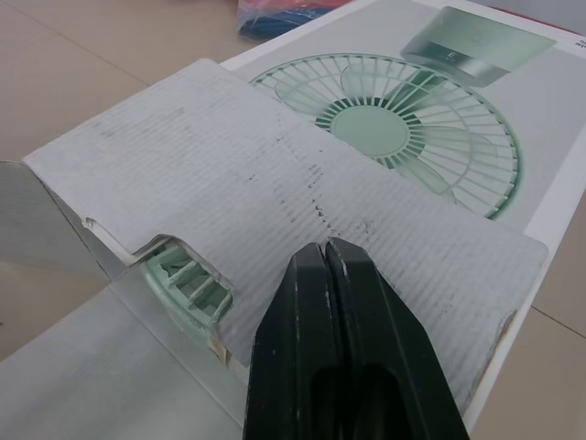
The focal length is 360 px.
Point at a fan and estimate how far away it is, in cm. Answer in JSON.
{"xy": [422, 124], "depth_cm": 14.2}
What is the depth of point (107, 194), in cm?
11.3
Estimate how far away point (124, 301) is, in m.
0.180
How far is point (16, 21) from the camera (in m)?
0.390
